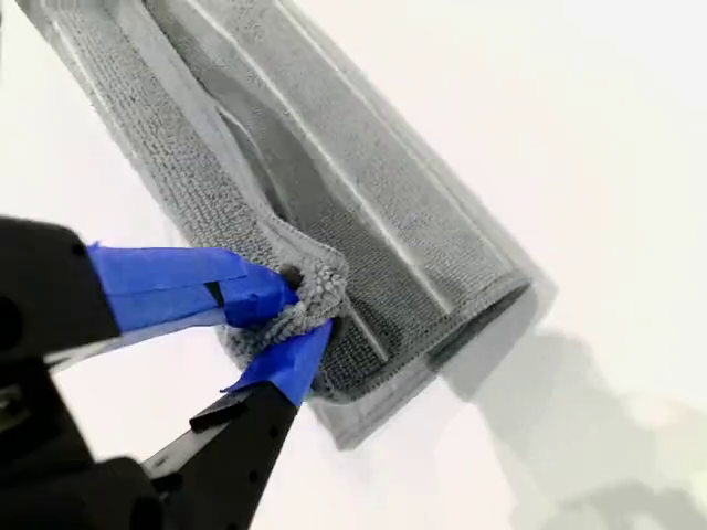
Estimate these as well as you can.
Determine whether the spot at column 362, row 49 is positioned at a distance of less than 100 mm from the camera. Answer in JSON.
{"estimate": false}
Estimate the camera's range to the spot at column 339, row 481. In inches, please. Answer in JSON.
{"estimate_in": 9.9}
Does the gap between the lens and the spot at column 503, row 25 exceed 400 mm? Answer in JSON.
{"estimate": false}
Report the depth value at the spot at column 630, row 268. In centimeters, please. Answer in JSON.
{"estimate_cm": 15.8}
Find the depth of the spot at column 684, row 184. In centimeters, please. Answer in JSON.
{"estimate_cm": 14.6}
